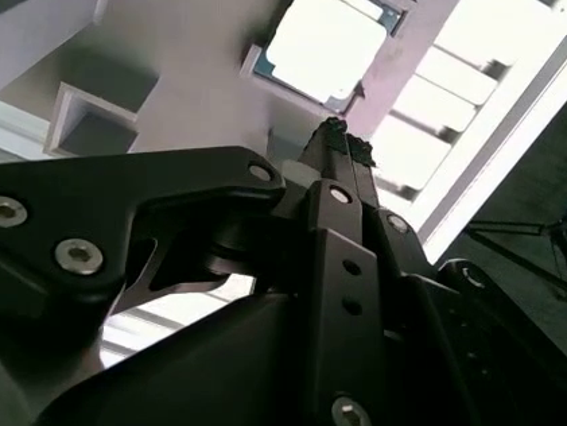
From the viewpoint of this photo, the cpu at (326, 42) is 23.0 cm away.
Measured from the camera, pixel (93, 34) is 24.8 cm away.
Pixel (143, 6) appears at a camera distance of 24.0 cm.
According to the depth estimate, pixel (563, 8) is 23.8 cm from the camera.
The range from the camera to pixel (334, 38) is 22.8 cm.
